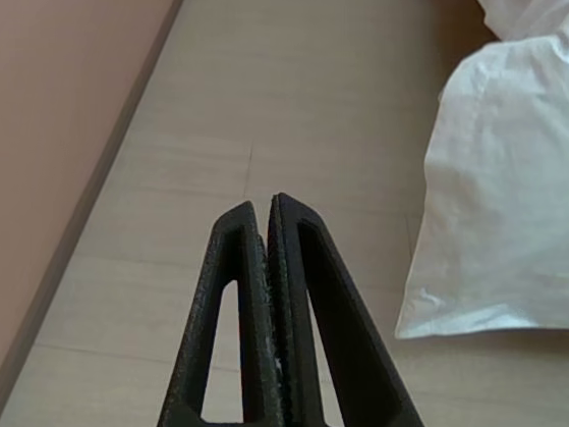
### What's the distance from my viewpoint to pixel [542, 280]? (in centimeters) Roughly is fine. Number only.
81

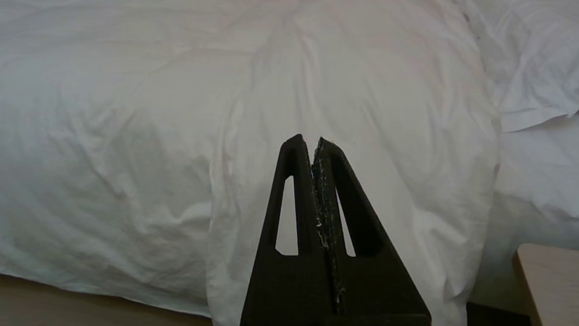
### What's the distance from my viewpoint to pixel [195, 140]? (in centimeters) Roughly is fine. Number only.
53

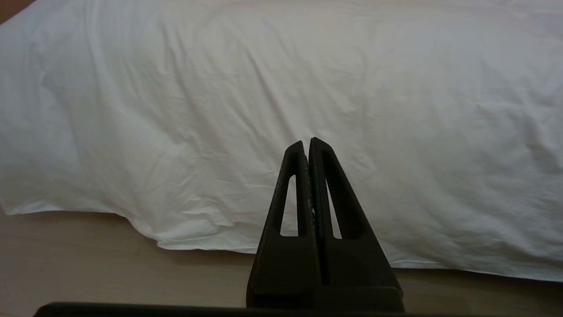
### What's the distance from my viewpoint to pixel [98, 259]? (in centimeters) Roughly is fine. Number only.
79

